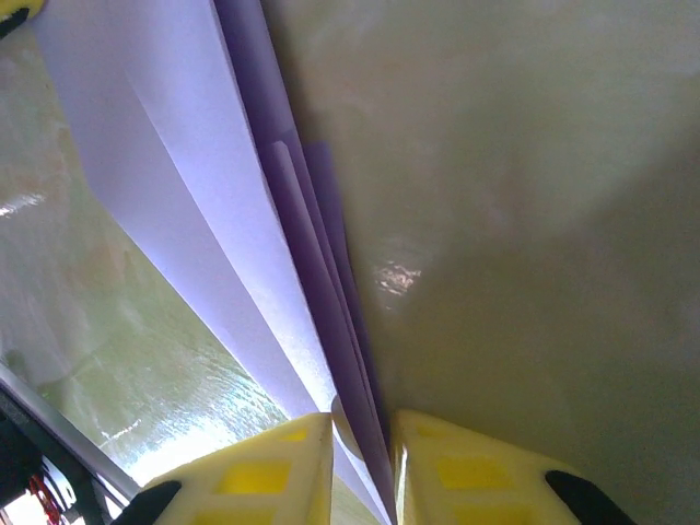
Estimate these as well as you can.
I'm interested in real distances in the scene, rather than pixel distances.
Next, the distance between the spot at pixel <83, 238> and the spot at pixel <141, 84>.
7.9 centimetres.

Would the spot at pixel <63, 20> be farther from the viewpoint than the spot at pixel <661, 474>?
Yes.

Camera-to-spot at pixel <335, 264> range?
8.5 centimetres.

What distance is the spot at pixel <179, 135> from the camera at?
10.1 centimetres.

How far from the spot at pixel <129, 38> is the spot at pixel <661, 474>?
13.7 centimetres.

